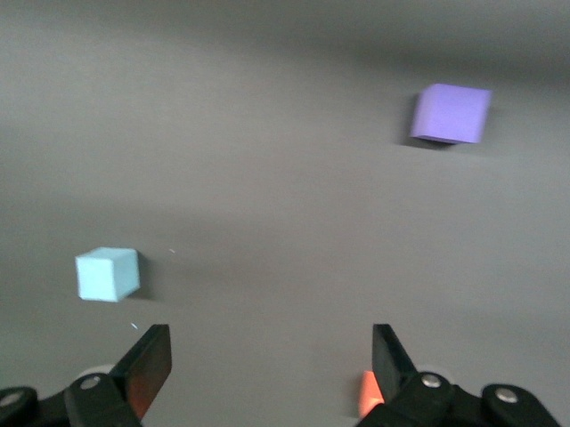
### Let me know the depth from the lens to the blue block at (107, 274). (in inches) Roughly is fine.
19 in

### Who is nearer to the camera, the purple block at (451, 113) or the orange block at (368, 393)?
The purple block

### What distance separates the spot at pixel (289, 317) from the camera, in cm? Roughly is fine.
53 cm

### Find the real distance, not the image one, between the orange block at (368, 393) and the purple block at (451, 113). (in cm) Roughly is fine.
40 cm

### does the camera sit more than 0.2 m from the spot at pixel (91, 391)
No

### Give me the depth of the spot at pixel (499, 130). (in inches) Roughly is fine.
18 in

